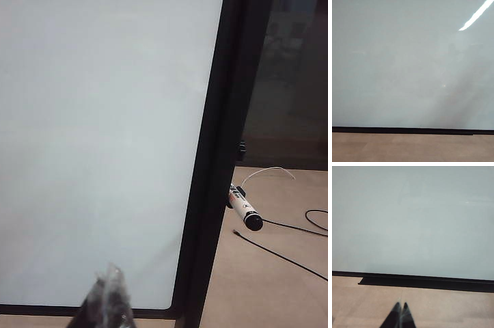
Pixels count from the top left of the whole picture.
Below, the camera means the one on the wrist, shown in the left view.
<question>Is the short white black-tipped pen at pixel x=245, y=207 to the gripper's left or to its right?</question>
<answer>right</answer>
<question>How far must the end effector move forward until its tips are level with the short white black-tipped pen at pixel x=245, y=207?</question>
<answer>0.166 m</answer>
